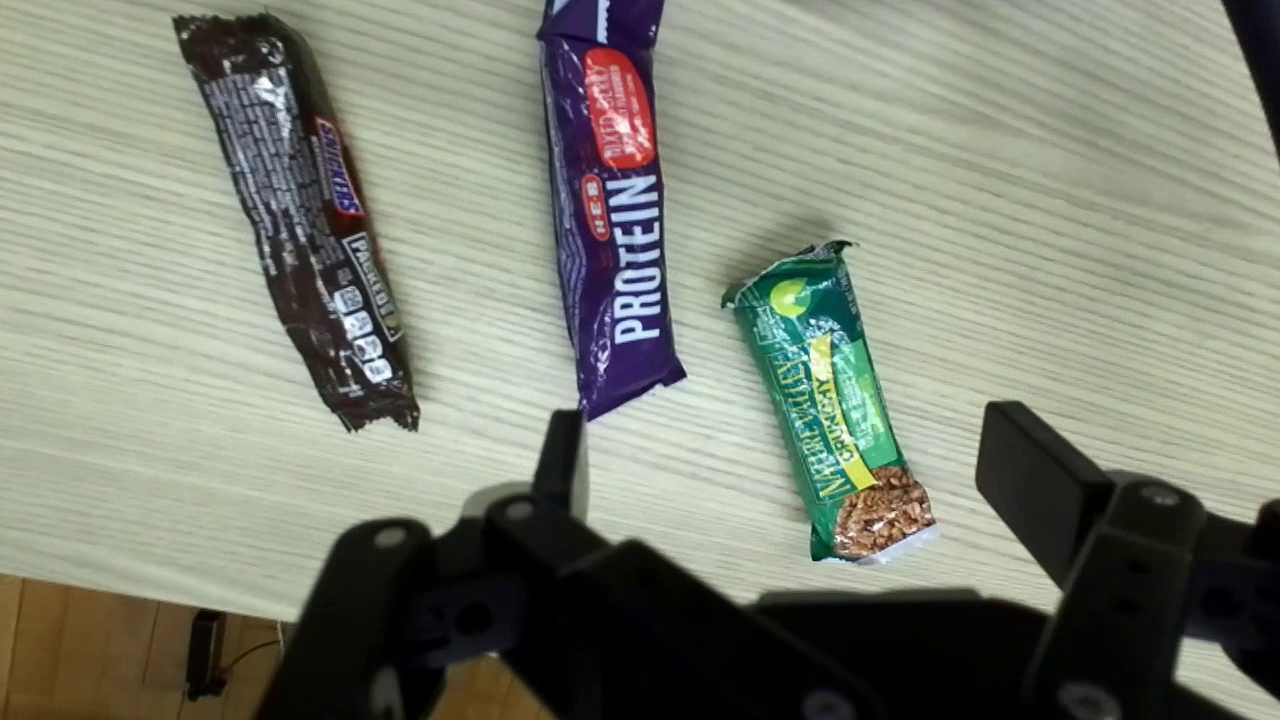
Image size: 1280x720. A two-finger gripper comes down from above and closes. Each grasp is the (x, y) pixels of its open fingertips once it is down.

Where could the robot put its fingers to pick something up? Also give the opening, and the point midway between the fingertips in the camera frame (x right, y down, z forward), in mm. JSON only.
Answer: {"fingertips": [[754, 446], [894, 383]], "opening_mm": 61, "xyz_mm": [71, 25, 292]}

